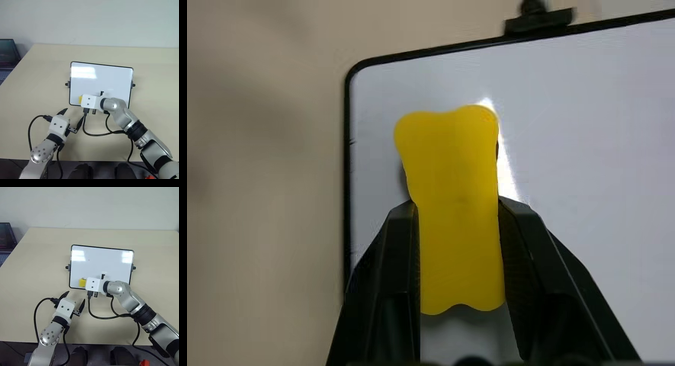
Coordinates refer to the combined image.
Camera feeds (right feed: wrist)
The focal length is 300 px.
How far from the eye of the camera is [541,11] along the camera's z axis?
14.6 cm

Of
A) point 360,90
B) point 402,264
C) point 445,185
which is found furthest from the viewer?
point 360,90

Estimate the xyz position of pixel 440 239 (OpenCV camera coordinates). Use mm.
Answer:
(4, 17, 92)

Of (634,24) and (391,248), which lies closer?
(391,248)

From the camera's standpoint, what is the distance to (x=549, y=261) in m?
0.066

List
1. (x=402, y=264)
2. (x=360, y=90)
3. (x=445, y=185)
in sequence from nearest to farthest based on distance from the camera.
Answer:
1. (x=402, y=264)
2. (x=445, y=185)
3. (x=360, y=90)

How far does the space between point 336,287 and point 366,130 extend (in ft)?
0.216

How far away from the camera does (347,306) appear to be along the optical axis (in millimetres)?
62

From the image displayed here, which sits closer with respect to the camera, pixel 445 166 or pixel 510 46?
pixel 445 166

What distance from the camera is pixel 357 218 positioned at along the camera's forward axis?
0.120m

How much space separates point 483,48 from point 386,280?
4.82 inches

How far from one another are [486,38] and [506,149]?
2.32 inches

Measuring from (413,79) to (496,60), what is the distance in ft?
0.134

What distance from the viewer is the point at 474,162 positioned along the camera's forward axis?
0.315 feet

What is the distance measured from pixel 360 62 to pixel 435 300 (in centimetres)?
11.4

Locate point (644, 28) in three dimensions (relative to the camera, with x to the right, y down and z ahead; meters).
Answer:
(0.104, -0.074, 0.142)

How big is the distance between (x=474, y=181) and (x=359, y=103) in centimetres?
7.2

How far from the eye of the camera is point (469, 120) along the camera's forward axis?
0.100 meters

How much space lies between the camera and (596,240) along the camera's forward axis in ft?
0.379

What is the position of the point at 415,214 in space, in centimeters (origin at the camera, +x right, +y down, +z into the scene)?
(-0.3, 0.9, 9.0)

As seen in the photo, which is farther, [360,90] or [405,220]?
[360,90]

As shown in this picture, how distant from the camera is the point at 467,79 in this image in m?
0.139

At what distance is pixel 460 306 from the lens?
109mm
